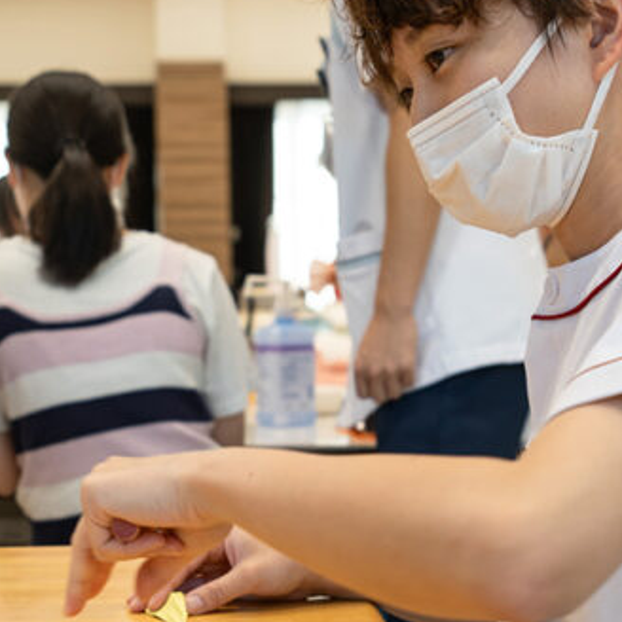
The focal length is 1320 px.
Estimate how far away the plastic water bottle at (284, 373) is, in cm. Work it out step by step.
Endpoints: (284, 287), (286, 441)
True size ~ 31.2 cm
Apparent size = sqrt((286 - 284)**2 + (441 - 287)**2) = 154 px
Distance = focal length * true size / apparent size = 1320 * 31.2 / 154 = 267.4 cm
